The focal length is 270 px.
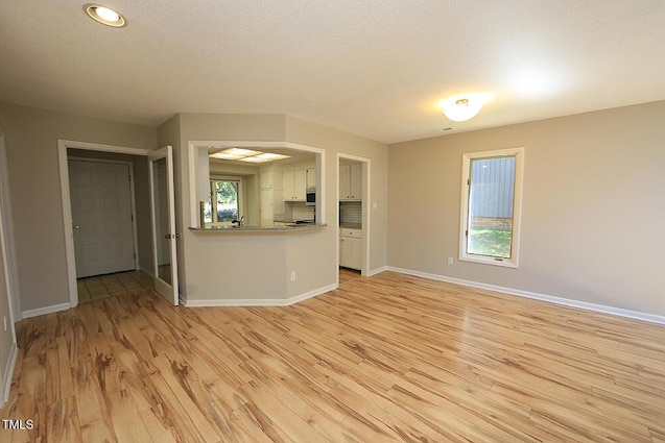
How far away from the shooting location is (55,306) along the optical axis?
3412 mm

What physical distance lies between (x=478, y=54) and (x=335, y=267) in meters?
3.15

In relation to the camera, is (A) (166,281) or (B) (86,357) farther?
(A) (166,281)

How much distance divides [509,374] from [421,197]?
3163 mm

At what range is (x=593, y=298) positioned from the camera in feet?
11.4

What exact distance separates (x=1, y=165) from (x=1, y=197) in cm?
43

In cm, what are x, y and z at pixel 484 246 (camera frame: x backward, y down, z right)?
(-434, 39, 240)

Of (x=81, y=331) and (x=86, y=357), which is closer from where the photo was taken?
(x=86, y=357)

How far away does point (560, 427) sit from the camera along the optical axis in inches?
66.0

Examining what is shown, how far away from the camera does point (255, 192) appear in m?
7.22

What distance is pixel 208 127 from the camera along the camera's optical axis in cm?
337

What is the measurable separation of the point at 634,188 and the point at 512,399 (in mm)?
3031

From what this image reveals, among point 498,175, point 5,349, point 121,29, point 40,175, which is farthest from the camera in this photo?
point 498,175

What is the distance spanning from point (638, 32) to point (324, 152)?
9.87 ft

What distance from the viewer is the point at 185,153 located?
3.37m

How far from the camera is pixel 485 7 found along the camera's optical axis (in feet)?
5.03

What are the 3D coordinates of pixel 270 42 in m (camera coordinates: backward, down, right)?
(-1.86, -1.22, -0.42)

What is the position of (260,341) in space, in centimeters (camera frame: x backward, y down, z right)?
(-267, 117, -70)

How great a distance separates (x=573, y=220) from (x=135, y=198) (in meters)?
7.18

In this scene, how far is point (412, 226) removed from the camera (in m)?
5.03

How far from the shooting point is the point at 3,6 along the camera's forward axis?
1503 millimetres

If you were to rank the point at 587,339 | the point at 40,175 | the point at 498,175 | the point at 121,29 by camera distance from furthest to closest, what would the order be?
the point at 498,175 → the point at 40,175 → the point at 587,339 → the point at 121,29

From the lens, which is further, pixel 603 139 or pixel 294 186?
pixel 294 186
